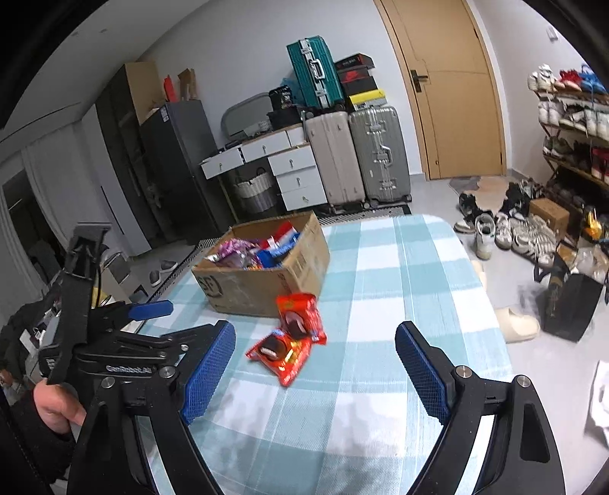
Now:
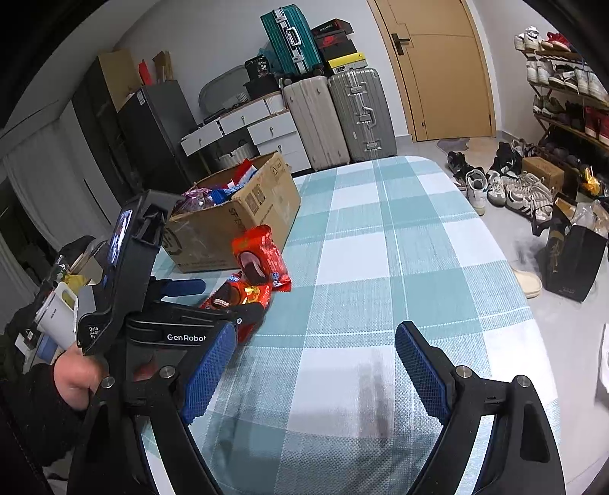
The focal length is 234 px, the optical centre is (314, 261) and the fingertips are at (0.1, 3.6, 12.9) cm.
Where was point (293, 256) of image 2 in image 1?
[326, 313]
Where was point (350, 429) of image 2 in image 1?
[369, 455]
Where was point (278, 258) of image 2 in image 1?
[318, 319]
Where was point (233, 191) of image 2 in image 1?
[278, 254]
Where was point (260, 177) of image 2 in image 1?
[302, 242]
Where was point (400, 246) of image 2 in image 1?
[416, 311]
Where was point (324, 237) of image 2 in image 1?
[353, 297]
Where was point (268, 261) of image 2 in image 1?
[311, 321]
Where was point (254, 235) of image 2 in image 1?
[300, 298]
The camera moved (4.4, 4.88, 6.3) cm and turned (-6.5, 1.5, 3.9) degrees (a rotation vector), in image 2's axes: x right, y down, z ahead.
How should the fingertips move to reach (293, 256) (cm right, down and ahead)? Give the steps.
In image 1: (326, 313)
Lens distortion: small
Without the rotation = (326, 313) rotated by (6.5, -1.5, -3.9) degrees = (322, 285)
Disparity in x = 322 − 293 = 29 px
Pixels from centre = 322 − 314 = 8 px
Depth = (focal length × move right − pixels from centre × move ahead) / disparity = (234 × 4.4 − 8 × 6.3) / 29 = (1029.6 − 50.4) / 29 = 979.2 / 29 = 33.8 cm
Right of the camera = (x − centre x) × depth / focal length = (293 − 314) × 33.8 / 234 = -3.0 cm
Down from the camera = (y − centre y) × depth / focal length = (256 − 261) × 33.8 / 234 = -0.7 cm
Offset = (right, down, depth) − fingertips = (-3.0, -0.7, 33.8) − (0.1, 3.6, 12.9) = (-3.1, -4.3, 20.9) cm
Between the fingers? no
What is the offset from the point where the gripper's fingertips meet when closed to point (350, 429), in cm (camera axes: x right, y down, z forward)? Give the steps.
In image 1: (369, 455)
Lens distortion: too large to triangulate
Estimated depth ≈ 14.4 cm
Right of the camera ≈ 2.8 cm
Down from the camera ≈ 12.9 cm
Offset = (right, down, depth) − fingertips = (2.8, 12.9, 14.4) − (0.1, 3.6, 12.9) = (2.7, 9.3, 1.5) cm
Between the fingers? no
